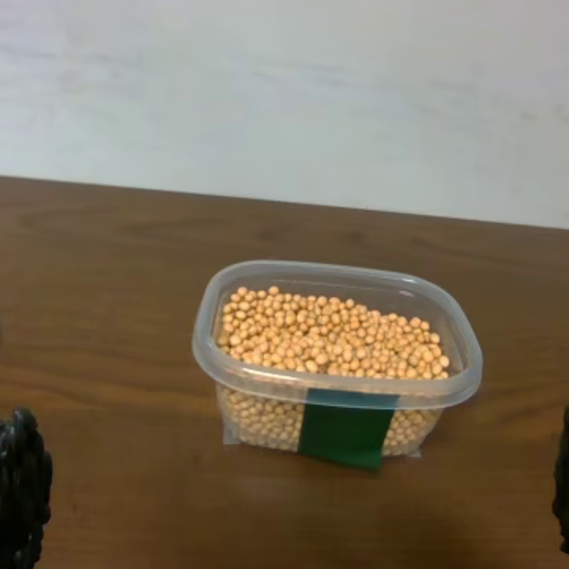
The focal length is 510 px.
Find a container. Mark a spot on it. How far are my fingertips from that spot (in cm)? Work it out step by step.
Where the fingertips would meet: pixel (290, 469), depth: about 9.5 cm
Container: pixel (271, 397), depth: about 25.9 cm
Ahead = object depth - fingertip depth = 25.9 - 9.5 = 16.4 cm
Right of the fingertips: about -1.0 cm
Down from the fingertips: about 2.4 cm
Total distance = sqrt(ahead^2 + right^2 + down^2) = sqrt(16.4^2 + (-1.0)^2 + 2.4^2) = 16.6 cm
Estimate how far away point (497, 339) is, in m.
0.408
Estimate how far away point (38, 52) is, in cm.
53.1
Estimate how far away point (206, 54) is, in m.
0.536
